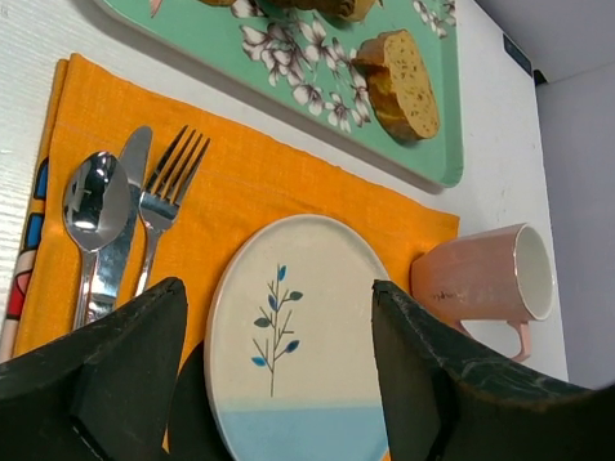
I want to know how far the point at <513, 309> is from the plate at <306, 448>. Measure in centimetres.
Approx. 21 centimetres.
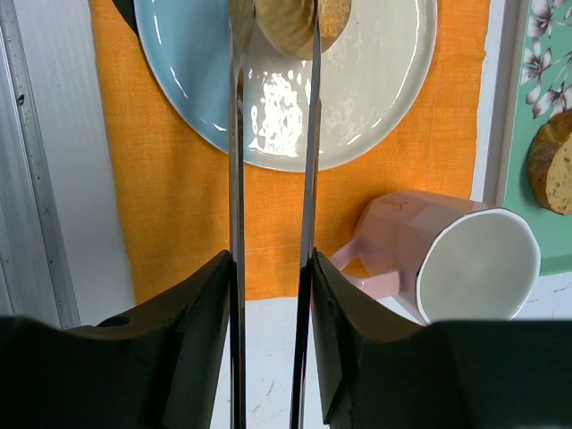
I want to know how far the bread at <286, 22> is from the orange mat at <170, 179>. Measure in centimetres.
Approx. 13 centimetres.
